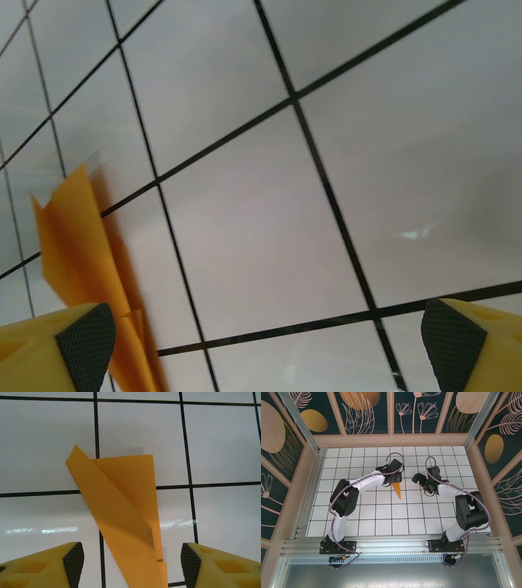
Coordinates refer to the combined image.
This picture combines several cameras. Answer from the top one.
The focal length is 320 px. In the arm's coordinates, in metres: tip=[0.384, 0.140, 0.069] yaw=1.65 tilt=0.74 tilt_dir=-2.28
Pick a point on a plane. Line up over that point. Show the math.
Plane: at (81, 245)
Where the gripper would land: (336, 281)
Offset right in the image ≈ -0.188 m
Offset up in the image ≈ 0.009 m
Image right, in the arm's axes = (cos(yaw), sin(yaw)) = (cos(1.65), sin(1.65)) = (-0.079, 0.997)
Image up, in the arm's axes = (-sin(yaw), cos(yaw)) = (-0.997, -0.079)
Move = offset right × image right + offset up × image up = -0.188 × (-0.079, 0.997) + 0.009 × (-0.997, -0.079) = (0.006, -0.188) m
Goal = tip + move = (0.384, 0.140) + (0.006, -0.188) = (0.390, -0.048) m
Distance to move = √(0.006² + (-0.188)²) = 0.188 m
Lined up already (within 0.02 m)? 0.188 ≥ 0.02, so no
